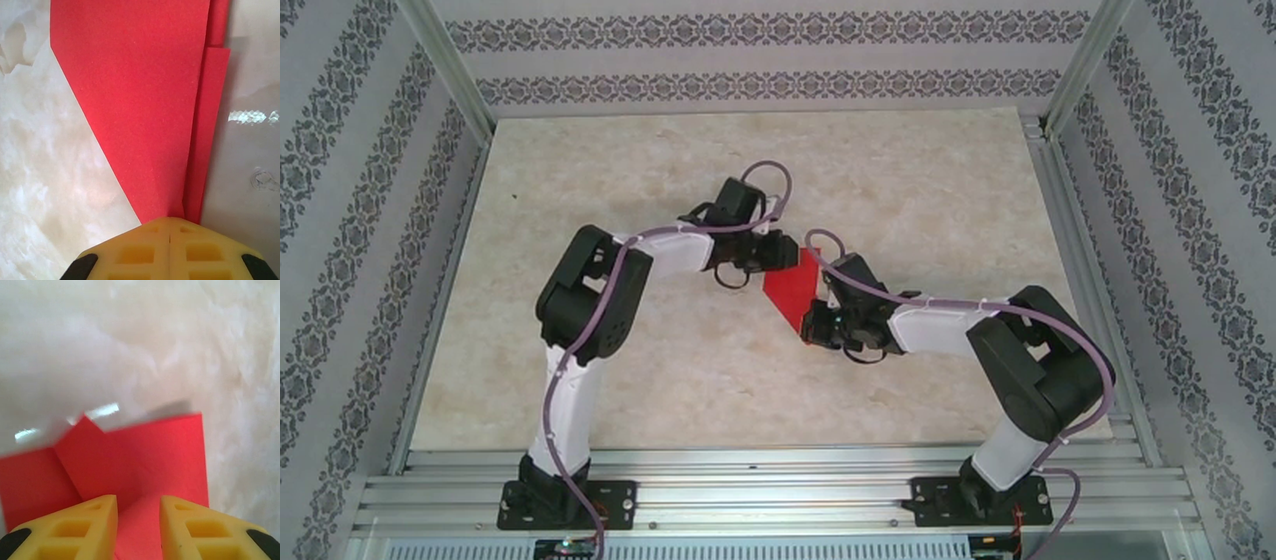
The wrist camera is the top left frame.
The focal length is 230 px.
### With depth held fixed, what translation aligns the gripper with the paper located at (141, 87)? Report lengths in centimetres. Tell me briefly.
Roughly 1.2 cm to the left and 5.2 cm up.

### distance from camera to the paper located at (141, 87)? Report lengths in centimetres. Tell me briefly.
About 9.1 cm.

